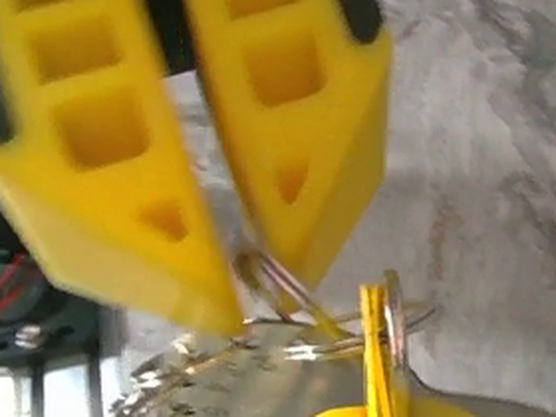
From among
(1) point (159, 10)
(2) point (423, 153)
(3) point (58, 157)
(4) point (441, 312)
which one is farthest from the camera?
(2) point (423, 153)

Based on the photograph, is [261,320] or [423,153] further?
[423,153]

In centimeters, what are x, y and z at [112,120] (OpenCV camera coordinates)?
(-2.2, -1.2, 10.6)

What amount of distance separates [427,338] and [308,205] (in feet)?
1.18

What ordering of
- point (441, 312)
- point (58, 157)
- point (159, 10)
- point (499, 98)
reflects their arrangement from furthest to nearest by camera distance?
point (499, 98), point (441, 312), point (159, 10), point (58, 157)

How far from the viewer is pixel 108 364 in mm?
451

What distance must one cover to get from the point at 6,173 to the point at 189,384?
0.04 meters

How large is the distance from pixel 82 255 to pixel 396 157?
0.46 meters

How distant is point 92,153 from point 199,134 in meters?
0.46

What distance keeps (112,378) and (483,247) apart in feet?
0.77

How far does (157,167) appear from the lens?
0.333 ft

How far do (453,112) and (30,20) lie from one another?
50.1cm

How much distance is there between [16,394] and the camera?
1.452 feet

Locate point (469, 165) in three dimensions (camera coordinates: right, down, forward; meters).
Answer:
(0.135, -0.030, 0.536)

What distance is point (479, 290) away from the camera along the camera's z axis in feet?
1.52

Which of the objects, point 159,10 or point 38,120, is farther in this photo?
point 159,10

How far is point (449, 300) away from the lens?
462 millimetres

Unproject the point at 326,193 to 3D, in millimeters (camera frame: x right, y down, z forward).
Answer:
(7, -2, 103)

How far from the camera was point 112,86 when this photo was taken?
0.10m

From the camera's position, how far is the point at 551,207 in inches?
19.89

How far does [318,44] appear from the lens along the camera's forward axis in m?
0.11

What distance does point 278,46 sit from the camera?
10.7 cm

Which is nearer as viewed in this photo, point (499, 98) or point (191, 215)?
point (191, 215)
